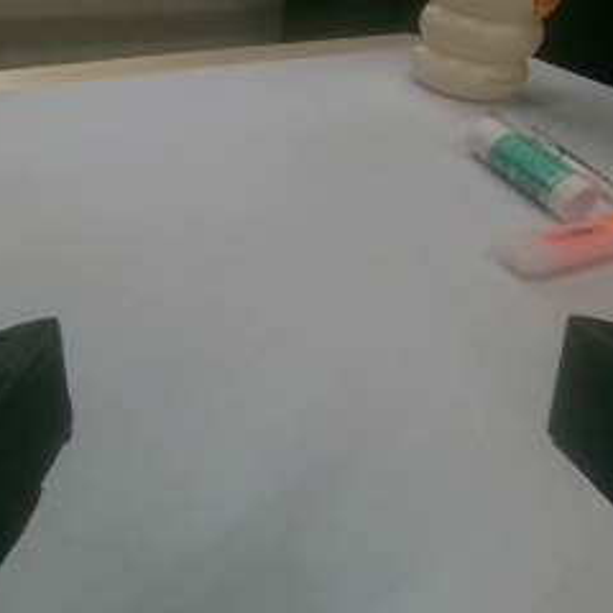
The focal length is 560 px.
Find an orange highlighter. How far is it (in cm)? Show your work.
Location: (586, 243)
Edges: (583, 224), (592, 264)
Size in the image = sqrt((592 - 583)^2 + (264 - 224)^2) = 41 px
Physical size ≈ 2.2 cm
Distance = focal length * physical size / size in the image = 560 * 2.2 / 41 = 30.0 cm
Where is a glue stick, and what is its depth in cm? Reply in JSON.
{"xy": [535, 172], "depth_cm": 33.5}
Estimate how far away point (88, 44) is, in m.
1.479
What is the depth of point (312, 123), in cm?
39.9
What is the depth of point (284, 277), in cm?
25.9
